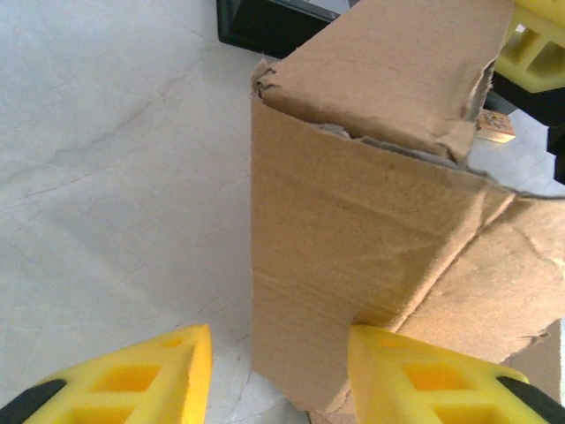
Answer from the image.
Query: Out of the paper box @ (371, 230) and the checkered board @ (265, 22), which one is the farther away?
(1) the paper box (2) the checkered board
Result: (2) the checkered board
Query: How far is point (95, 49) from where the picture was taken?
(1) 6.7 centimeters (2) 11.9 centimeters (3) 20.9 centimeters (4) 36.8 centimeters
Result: (3) 20.9 centimeters
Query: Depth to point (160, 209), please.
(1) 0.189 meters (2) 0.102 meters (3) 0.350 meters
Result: (1) 0.189 meters
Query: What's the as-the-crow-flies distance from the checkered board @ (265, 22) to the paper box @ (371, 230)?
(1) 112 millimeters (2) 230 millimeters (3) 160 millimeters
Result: (2) 230 millimeters
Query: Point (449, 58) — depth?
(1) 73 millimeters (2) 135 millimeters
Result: (1) 73 millimeters
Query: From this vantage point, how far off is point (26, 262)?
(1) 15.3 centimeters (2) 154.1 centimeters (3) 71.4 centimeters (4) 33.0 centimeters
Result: (1) 15.3 centimeters
